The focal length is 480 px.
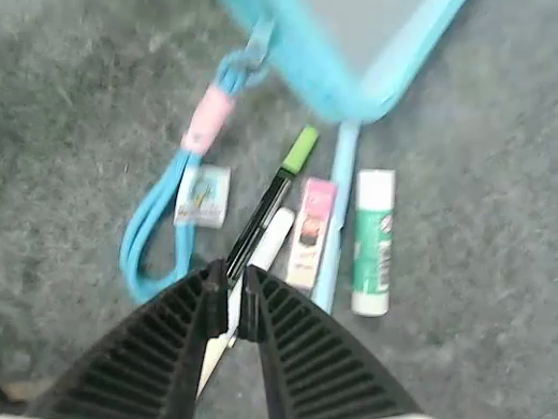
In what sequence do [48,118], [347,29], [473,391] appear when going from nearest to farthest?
[48,118] → [347,29] → [473,391]

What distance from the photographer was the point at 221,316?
128 mm

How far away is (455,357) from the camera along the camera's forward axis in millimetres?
300

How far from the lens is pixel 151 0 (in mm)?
250

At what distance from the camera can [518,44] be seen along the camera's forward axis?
292mm

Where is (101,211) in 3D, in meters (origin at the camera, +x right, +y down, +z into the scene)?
(-0.094, 0.001, 0.255)

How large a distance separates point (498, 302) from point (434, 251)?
5.3cm

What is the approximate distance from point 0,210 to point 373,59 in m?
0.216

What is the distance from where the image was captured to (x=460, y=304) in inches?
11.73

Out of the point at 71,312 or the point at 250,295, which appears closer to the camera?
the point at 250,295

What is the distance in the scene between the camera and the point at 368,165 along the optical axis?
11.05 inches

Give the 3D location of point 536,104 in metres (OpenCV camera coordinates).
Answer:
(0.156, -0.064, 0.297)

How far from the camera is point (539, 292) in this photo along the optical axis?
1.006 ft

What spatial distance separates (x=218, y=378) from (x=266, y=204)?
102 millimetres

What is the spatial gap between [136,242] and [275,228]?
0.074 m

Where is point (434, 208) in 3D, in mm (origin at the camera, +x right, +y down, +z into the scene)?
(93, 0, 291)

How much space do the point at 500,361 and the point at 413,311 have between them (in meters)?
0.068

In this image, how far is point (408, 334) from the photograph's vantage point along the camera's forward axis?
293 millimetres

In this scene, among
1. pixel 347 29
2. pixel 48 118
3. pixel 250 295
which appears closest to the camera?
pixel 250 295

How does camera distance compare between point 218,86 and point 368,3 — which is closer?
point 218,86

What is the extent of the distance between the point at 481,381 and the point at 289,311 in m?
0.238

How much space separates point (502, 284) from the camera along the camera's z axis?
0.302 metres

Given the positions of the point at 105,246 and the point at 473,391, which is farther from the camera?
the point at 473,391
